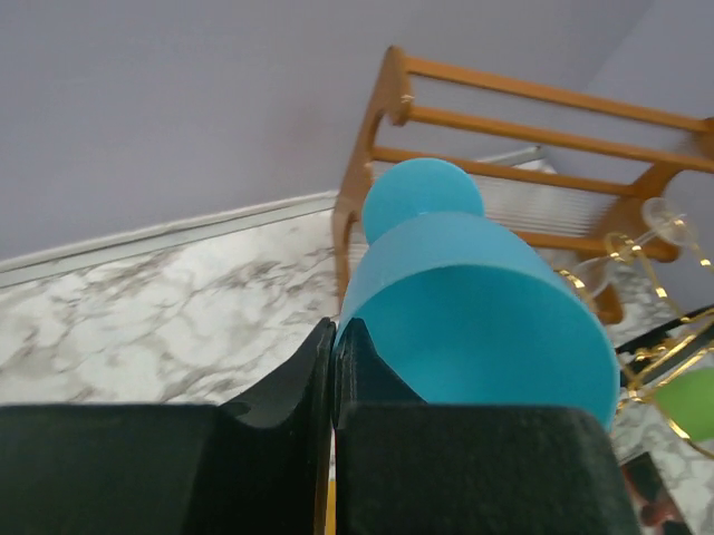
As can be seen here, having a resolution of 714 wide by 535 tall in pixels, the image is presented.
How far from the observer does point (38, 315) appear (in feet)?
1.710

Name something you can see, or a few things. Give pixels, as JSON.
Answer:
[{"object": "glass bowl", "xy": [480, 301]}]

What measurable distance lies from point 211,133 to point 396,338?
1.502 ft

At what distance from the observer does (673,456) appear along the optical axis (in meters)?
0.653

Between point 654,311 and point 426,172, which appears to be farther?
point 654,311

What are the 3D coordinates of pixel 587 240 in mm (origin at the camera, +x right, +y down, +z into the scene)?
(324, -48, 623)

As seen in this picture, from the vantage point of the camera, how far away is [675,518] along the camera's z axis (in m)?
0.590

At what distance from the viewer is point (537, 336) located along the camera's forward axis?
167 mm

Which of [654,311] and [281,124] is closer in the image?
[281,124]

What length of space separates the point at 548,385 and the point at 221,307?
0.502m

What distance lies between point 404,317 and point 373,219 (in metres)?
0.096

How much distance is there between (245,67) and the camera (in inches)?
19.44

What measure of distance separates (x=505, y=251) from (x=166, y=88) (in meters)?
0.465

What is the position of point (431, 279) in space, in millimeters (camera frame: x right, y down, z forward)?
(31, 3, 191)

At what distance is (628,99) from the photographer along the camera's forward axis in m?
0.837

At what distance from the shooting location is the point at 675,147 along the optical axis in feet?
1.984

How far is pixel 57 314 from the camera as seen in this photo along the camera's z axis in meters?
0.528

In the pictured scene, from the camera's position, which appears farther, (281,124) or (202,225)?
(202,225)
